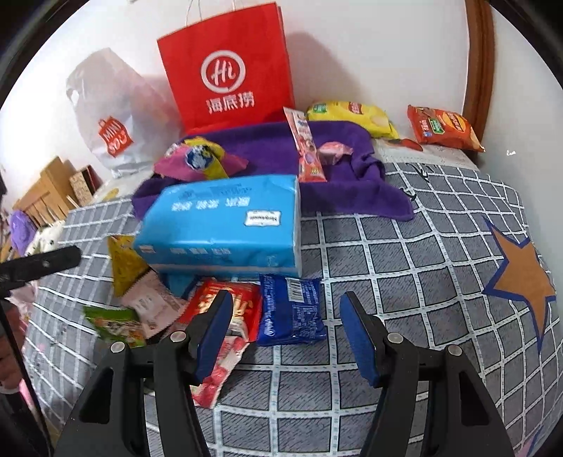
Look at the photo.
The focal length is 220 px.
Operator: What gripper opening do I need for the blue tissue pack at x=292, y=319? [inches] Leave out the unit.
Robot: 1.7
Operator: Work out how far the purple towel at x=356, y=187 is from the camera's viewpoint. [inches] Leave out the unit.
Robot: 8.4
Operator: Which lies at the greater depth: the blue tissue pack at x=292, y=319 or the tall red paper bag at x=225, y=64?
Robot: tall red paper bag
